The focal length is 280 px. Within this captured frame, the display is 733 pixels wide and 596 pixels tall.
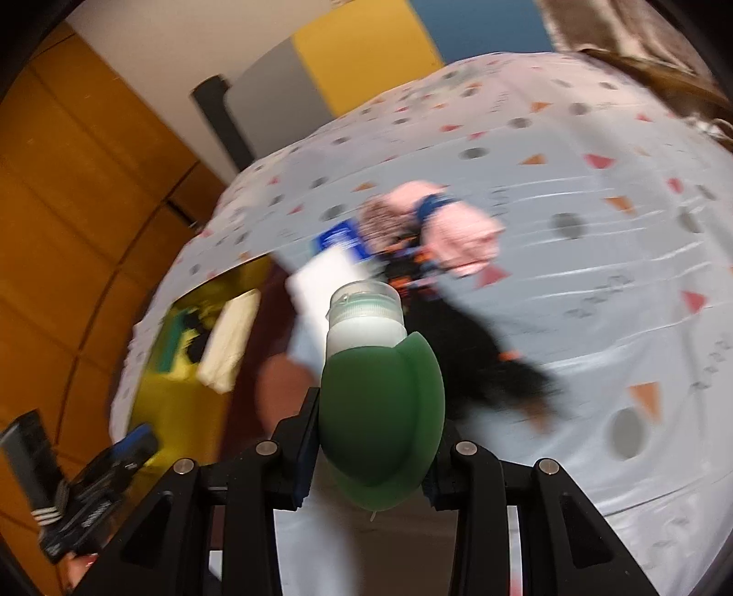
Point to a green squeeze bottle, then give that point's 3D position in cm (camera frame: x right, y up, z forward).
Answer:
(382, 413), at (0.5, -2.8, 8.3)

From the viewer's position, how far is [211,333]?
0.309 meters

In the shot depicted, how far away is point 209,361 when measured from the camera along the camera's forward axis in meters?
0.266

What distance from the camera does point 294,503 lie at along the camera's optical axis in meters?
0.066

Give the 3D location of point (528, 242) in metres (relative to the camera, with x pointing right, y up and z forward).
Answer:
(0.135, 0.064, 0.199)

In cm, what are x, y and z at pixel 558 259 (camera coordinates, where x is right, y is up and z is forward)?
(15.1, 4.7, 17.8)

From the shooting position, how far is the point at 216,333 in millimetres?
285

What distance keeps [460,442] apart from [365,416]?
0.105ft

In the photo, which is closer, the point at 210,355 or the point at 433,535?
the point at 433,535

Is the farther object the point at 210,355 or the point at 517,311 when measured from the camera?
the point at 210,355

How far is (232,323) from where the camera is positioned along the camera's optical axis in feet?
0.886

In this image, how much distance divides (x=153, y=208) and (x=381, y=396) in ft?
4.605

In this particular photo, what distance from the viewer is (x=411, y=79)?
59.2cm

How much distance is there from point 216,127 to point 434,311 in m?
1.282

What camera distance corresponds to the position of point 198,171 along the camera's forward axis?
3.821 feet

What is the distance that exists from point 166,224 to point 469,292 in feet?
4.431

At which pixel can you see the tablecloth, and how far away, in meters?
[595,230], 0.170 meters

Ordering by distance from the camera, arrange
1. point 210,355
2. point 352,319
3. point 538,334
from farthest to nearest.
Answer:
point 210,355, point 538,334, point 352,319

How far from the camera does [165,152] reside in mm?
970
